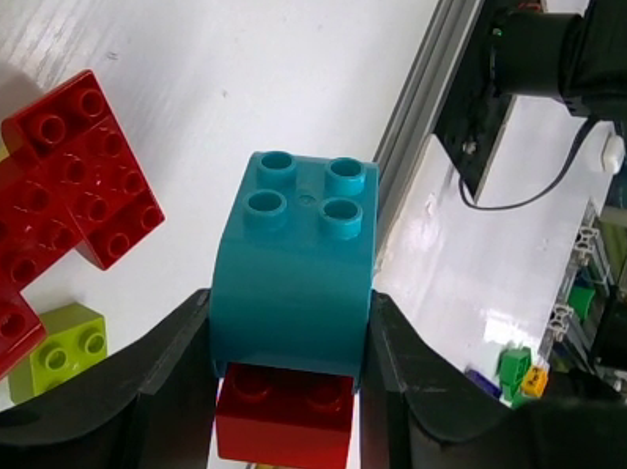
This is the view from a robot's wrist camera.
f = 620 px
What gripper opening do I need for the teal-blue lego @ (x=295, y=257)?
approximately 3 centimeters

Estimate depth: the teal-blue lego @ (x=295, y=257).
approximately 12 centimeters

